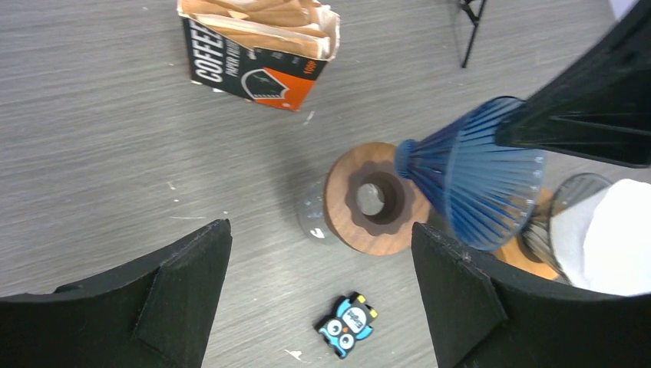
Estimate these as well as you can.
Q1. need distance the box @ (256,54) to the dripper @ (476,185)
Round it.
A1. around 22 centimetres

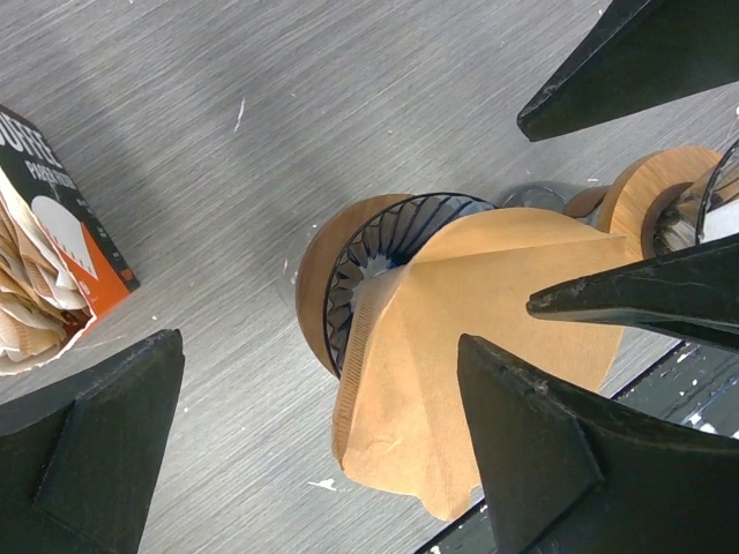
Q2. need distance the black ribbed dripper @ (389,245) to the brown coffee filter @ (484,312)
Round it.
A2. around 5 centimetres

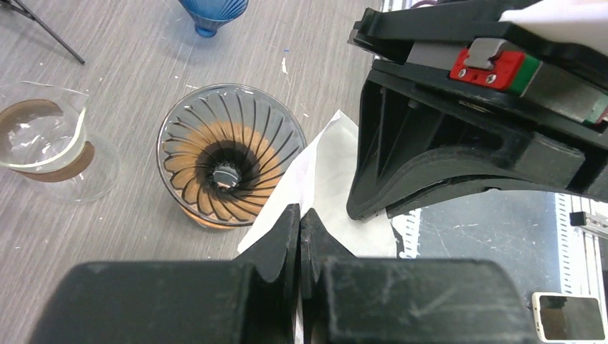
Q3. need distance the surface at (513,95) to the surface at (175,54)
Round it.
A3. around 46 centimetres

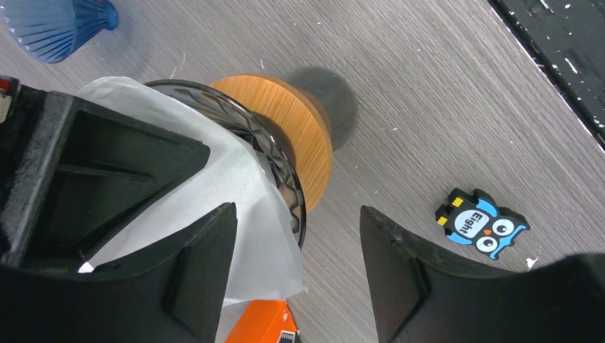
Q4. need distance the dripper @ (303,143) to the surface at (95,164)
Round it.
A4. around 10 centimetres

